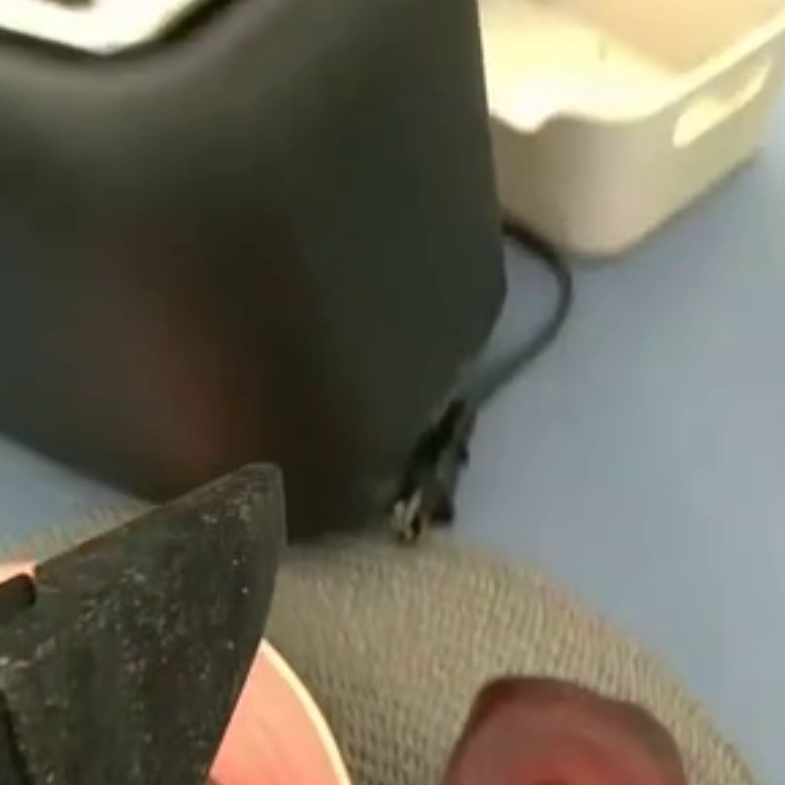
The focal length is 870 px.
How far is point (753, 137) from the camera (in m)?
0.380
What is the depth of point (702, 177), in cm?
36.7
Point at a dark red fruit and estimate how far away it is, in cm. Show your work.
Pixel: (563, 764)
Edges: (452, 753), (680, 753)
Size in the image = 680 - 452 = 228 px
Real size ≈ 5.0 cm
Depth = focal length × real size / size in the image = 870 × 5.0 / 228 = 19.1 cm
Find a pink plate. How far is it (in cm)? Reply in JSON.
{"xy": [281, 775], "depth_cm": 23.4}
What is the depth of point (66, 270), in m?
0.187
